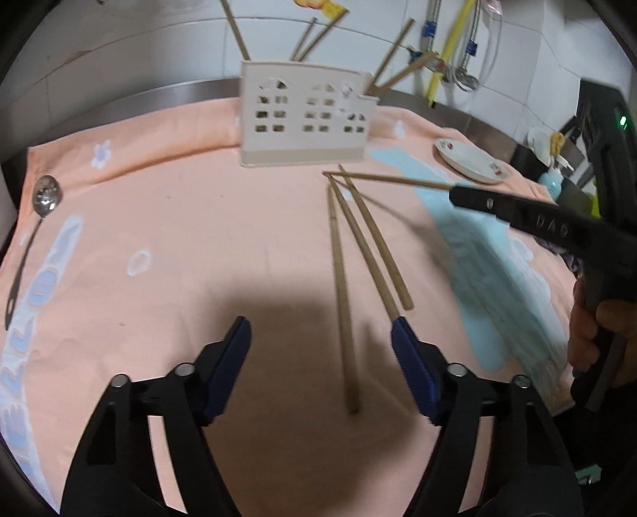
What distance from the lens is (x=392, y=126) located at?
1.474 ft

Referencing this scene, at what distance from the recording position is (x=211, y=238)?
199mm

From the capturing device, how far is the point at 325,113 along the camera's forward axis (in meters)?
0.281

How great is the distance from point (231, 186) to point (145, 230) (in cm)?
11.0

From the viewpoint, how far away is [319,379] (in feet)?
0.433

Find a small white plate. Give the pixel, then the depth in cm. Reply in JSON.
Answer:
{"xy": [470, 161], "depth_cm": 47.1}

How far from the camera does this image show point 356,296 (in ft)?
0.588

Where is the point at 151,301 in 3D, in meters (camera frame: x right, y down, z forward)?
(-0.123, 0.032, 0.146)

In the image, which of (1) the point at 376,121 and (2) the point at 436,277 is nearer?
(2) the point at 436,277

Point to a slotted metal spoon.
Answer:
[44,195]

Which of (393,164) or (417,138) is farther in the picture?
(417,138)

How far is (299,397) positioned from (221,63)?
1.424 feet

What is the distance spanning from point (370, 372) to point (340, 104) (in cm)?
30.6

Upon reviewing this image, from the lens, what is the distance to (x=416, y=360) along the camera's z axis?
81 millimetres

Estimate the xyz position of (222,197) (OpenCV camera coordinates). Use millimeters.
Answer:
(-106, -65, 244)

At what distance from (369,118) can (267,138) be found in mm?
152

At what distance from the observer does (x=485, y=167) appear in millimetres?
455

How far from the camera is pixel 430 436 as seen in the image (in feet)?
0.360

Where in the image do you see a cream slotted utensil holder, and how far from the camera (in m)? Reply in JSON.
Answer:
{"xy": [307, 119], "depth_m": 0.279}

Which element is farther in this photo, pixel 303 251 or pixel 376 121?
pixel 376 121
